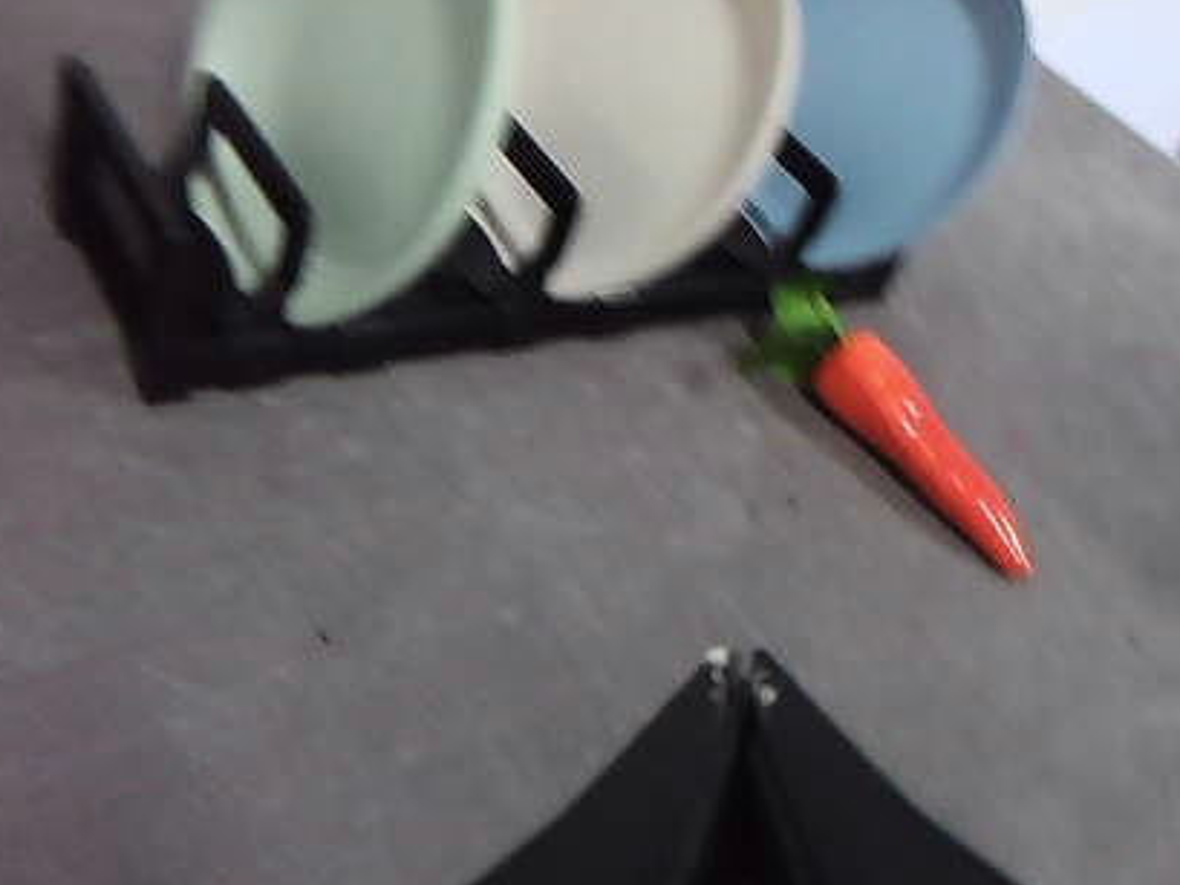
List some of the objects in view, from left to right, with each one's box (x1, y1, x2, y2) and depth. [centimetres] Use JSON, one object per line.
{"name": "black dish rack", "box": [52, 61, 840, 404], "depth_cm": 45.9}
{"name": "red toy carrot", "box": [756, 283, 1033, 577], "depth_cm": 61.8}

